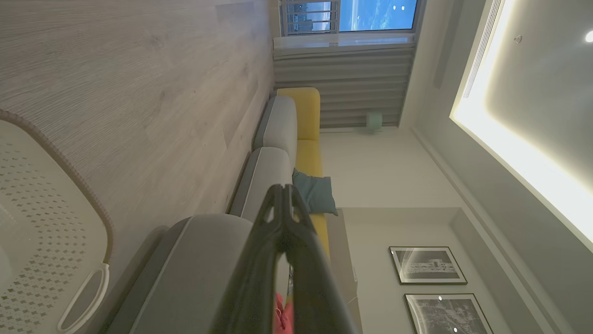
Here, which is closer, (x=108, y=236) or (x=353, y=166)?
(x=108, y=236)

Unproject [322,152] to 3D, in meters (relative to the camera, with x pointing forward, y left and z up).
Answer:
(3.604, -0.381, 0.227)

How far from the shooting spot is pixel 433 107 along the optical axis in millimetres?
3756

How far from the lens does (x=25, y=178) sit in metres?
0.322

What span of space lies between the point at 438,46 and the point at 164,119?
401.7cm

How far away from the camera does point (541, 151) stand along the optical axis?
231.0 cm

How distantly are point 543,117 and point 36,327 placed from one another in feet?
11.522

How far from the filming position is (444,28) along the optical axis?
3.321 meters

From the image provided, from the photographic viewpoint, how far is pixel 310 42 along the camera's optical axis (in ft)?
11.415

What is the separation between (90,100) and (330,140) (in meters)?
3.525

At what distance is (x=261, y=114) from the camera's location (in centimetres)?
258.9

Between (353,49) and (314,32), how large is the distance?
646 mm

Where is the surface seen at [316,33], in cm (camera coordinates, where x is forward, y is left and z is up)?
(355.1, -30.5, 202.1)

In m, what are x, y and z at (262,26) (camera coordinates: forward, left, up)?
(2.654, 0.384, 1.607)

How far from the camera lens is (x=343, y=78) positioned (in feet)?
12.286

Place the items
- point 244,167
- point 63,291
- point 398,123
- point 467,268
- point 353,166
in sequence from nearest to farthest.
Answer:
point 63,291, point 244,167, point 467,268, point 353,166, point 398,123

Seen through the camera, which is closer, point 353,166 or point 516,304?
point 516,304

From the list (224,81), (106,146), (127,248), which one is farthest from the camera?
(224,81)

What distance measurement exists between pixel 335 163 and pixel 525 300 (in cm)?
233.0

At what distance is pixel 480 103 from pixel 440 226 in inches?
65.87

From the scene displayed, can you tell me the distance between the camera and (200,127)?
108.0 cm

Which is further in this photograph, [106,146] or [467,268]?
[467,268]

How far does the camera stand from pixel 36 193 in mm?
339
